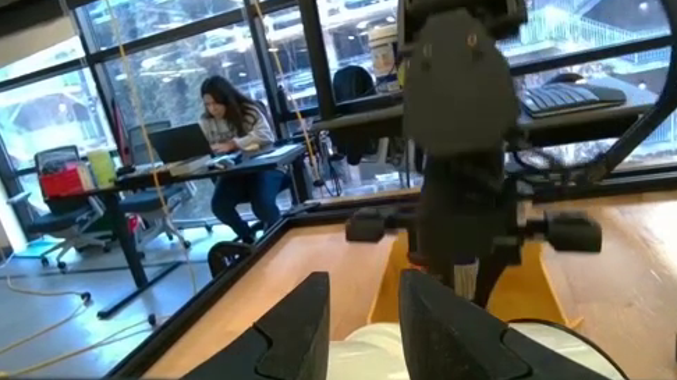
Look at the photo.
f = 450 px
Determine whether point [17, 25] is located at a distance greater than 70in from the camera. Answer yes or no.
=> Yes.
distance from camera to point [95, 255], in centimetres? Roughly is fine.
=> 380cm.
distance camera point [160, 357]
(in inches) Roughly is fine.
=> 20in.
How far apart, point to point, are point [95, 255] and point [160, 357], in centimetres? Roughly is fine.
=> 382cm.
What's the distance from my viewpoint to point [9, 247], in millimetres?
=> 4149mm.
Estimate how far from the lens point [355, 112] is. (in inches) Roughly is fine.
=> 52in.
